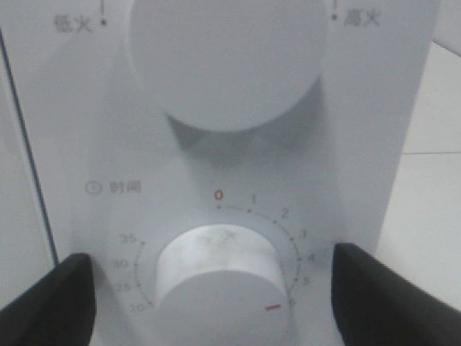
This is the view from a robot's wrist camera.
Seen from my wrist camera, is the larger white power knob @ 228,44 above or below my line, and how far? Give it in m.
Up 0.071 meters.
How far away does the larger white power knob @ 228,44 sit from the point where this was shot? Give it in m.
0.076 meters.
